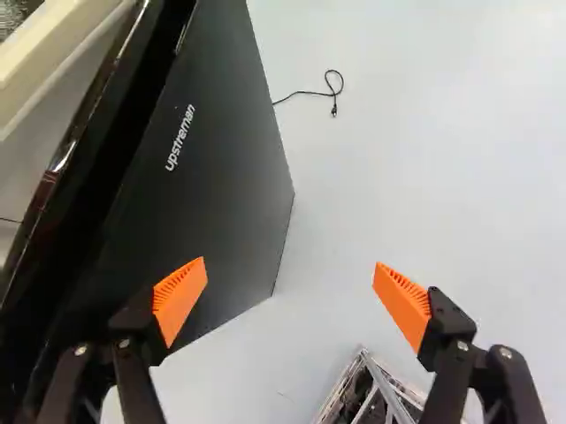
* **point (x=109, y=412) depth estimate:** 78.2 centimetres
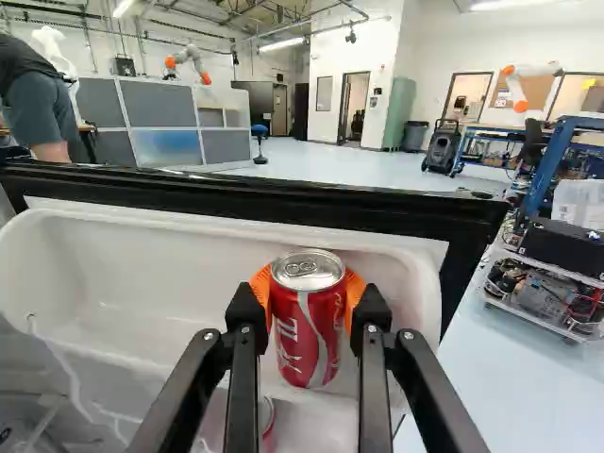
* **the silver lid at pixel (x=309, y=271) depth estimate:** 16.5 centimetres
